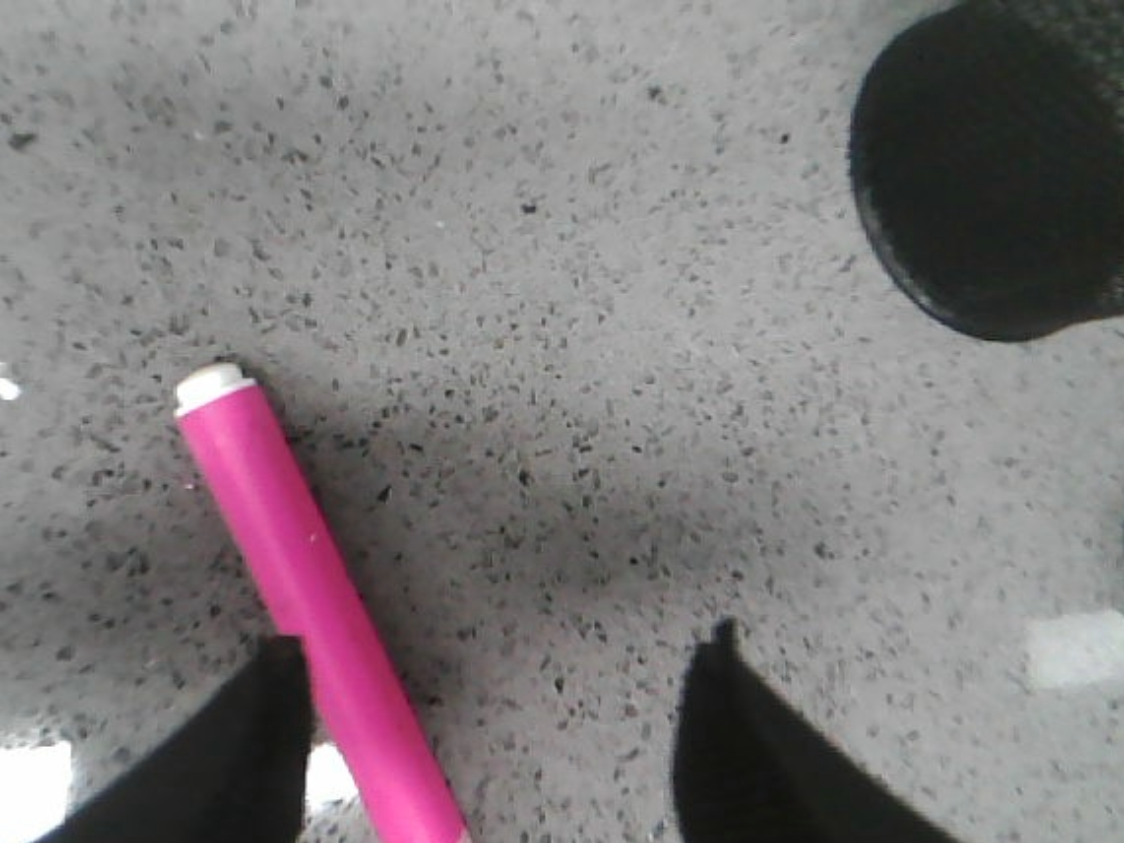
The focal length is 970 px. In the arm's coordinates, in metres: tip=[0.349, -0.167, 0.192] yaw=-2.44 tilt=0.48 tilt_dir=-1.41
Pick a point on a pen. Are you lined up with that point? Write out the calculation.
Pen: at (317, 621)
Where the gripper would land: (386, 612)
Offset right in the picture ≈ -0.015 m
Offset up in the picture ≈ 0.001 m
Picture right, in the arm's axes = (cos(yaw), sin(yaw)) = (cos(-2.44), sin(-2.44)) = (-0.764, -0.645)
Picture up, in the arm's axes = (-sin(yaw), cos(yaw)) = (0.645, -0.764)
Move = offset right · picture right + offset up · picture up = -0.015 · (-0.764, -0.645) + 0.001 · (0.645, -0.764) = (0.012, 0.009) m
Goal = tip + move = (0.349, -0.167) + (0.012, 0.009) = (0.361, -0.158) m
Distance to move = √(0.012² + 0.009²) = 0.015 m
Lined up (within 0.02 m)? 0.015 < 0.02, so yes
